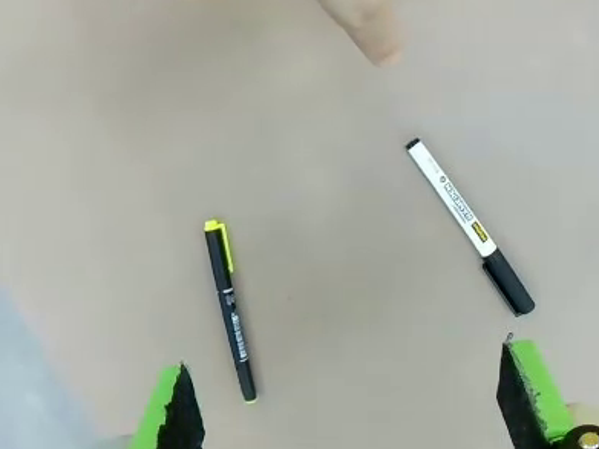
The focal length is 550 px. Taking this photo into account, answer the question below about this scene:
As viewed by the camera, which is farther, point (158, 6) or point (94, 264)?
point (94, 264)

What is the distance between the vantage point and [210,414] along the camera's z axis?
0.407 metres

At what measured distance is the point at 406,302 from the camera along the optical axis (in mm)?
372

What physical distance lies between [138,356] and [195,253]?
9.7 centimetres

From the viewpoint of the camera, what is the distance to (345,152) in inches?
14.05

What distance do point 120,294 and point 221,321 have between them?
0.261ft

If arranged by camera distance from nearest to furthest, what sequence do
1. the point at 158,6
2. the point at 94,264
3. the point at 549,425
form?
the point at 549,425
the point at 158,6
the point at 94,264

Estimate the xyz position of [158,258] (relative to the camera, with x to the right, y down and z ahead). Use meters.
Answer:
(-0.101, 0.024, 0.387)

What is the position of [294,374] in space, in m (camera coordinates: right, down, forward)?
(-0.004, 0.109, 0.392)

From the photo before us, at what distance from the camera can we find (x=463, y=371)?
1.236ft

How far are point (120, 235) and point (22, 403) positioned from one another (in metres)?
1.471

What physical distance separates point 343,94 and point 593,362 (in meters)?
0.268

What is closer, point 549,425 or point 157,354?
point 549,425

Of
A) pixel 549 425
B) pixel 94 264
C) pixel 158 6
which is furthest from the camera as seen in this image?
pixel 94 264

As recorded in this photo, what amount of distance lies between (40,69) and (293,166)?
20.4 cm

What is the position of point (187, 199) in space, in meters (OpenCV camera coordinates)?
(-0.077, -0.017, 0.376)

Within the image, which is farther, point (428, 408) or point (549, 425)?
point (428, 408)

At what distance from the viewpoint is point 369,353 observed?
38.2cm

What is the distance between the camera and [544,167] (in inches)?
13.48

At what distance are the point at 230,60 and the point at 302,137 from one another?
7.1cm

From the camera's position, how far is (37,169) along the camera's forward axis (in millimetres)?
385

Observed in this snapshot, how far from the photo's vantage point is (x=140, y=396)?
412 mm

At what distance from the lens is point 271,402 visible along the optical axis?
1.309 ft
